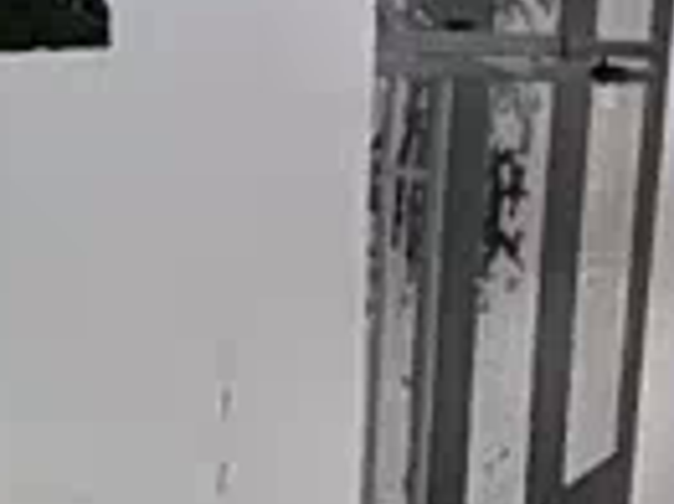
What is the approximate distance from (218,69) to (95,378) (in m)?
0.156

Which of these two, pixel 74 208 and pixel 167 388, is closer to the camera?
pixel 74 208

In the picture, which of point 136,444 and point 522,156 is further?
point 522,156

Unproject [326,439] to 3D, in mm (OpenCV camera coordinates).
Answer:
(-5, 110, 653)

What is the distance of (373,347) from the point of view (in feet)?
7.026

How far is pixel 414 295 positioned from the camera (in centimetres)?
227.1

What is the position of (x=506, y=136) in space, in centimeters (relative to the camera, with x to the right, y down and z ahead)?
(41.8, -28.0, 273.3)

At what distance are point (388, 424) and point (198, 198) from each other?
1710mm

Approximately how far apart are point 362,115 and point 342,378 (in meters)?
0.153

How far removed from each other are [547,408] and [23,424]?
2823 millimetres

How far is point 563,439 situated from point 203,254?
9.561 feet

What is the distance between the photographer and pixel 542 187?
297.4cm

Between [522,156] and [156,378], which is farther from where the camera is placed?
[522,156]

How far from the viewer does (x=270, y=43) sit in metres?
0.578

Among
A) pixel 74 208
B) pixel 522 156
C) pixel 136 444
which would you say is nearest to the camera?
pixel 74 208

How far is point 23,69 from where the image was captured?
448 millimetres

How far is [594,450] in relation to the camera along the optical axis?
11.776ft

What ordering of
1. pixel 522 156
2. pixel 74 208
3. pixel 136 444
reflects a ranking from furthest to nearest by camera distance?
1. pixel 522 156
2. pixel 136 444
3. pixel 74 208

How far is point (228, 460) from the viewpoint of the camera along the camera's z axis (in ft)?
1.880

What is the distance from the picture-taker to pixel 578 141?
318.2 cm

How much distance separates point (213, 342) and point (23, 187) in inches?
5.44

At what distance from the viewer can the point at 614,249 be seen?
3.571m

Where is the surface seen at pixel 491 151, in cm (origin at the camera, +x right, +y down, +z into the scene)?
(37.0, -23.6, 265.9)
